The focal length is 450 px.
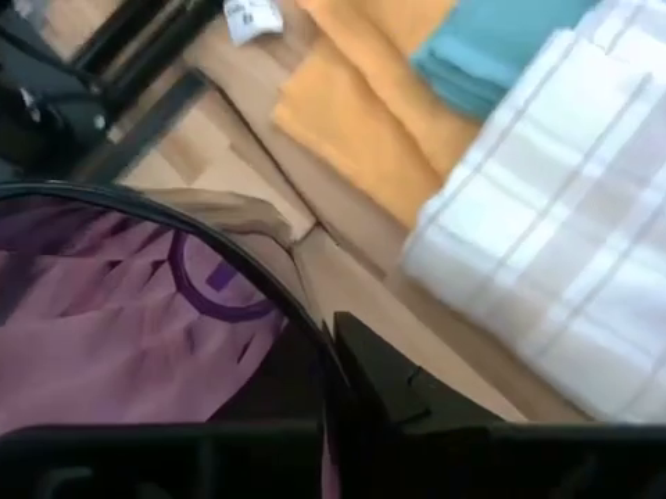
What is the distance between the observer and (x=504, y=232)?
0.229 meters

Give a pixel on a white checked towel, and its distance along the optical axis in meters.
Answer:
(600, 236), 0.224 meters

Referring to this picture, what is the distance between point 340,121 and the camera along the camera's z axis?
30.8cm

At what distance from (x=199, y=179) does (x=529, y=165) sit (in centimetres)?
22.0

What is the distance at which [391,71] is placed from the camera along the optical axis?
303mm

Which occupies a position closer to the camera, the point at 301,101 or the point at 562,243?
the point at 562,243

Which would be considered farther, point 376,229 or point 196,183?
point 196,183

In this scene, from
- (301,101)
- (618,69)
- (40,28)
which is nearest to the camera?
(618,69)

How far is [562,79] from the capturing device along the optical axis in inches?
9.33

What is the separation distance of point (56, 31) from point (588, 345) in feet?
1.678

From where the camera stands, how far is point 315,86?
322 millimetres

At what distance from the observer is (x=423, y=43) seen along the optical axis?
11.56 inches

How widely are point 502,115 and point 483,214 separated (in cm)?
5.5

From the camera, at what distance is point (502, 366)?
0.816 ft

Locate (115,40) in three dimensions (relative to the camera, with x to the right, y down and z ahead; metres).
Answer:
(-0.194, -0.187, 0.381)

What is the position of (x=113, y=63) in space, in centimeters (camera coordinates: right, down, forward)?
(-19.6, -16.7, 38.1)

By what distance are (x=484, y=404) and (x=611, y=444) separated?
0.187 metres

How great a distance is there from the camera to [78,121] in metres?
0.345
